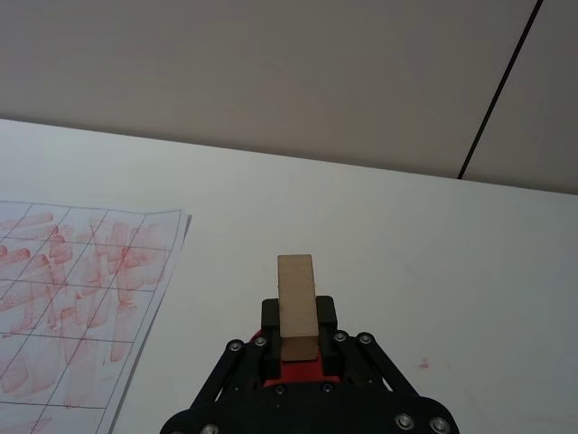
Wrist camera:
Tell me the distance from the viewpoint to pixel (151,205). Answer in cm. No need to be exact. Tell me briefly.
Around 30 centimetres.

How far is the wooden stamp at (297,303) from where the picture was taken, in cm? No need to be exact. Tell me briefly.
The camera is 16 centimetres from the wooden stamp at (297,303).

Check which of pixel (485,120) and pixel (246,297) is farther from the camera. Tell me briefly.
Pixel (485,120).

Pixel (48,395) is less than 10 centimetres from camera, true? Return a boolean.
false

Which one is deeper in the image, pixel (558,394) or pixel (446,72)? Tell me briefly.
Pixel (446,72) is the more distant one.

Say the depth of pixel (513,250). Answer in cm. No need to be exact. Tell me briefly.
Maybe 29 centimetres.

